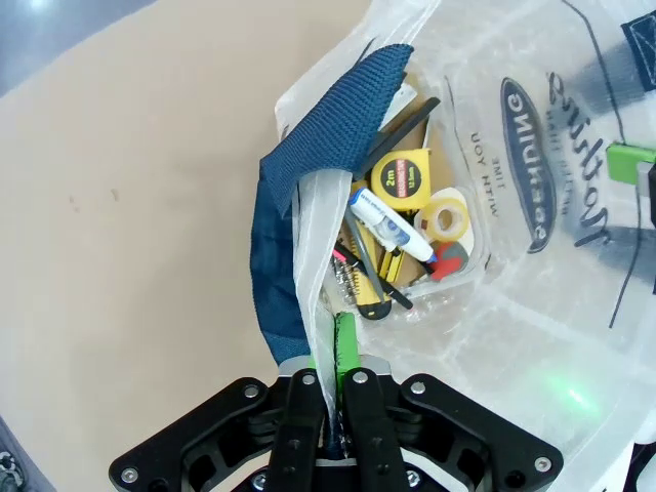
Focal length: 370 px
the surface at <94, 330> ↔ the surface at <434, 195> distance - 405 mm.
the surface at <94, 330> z-depth - 365 mm.
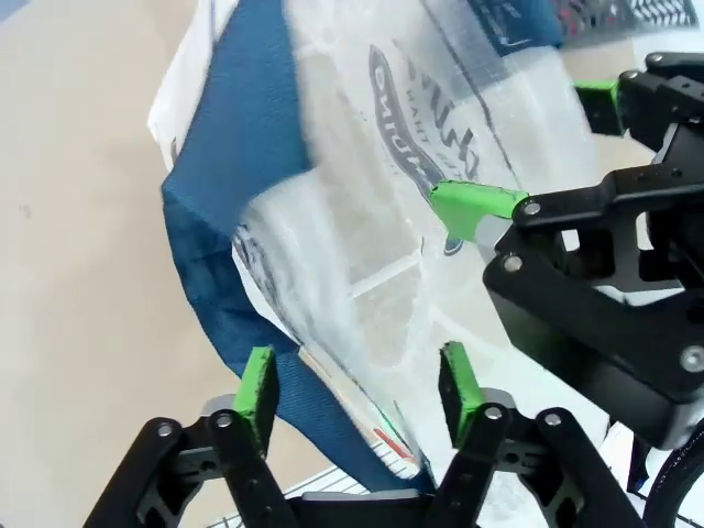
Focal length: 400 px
the surface at <125, 507> ↔ the surface at <662, 124> distance - 191 mm.
the surface at <481, 397> z-depth - 112 mm.
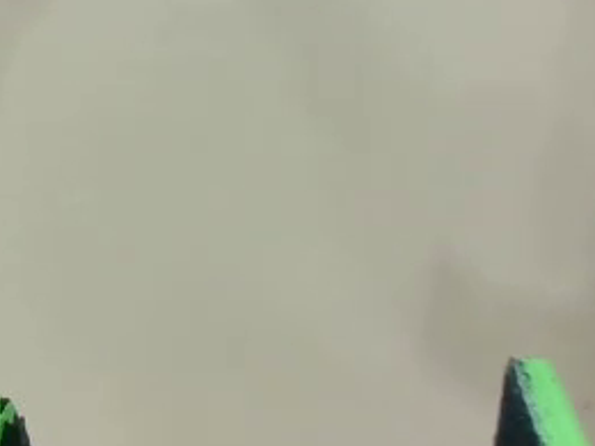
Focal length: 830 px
the surface at <408, 186> ↔ the surface at <403, 307> distance - 63 mm.
the surface at <490, 307> z-depth - 419 mm.
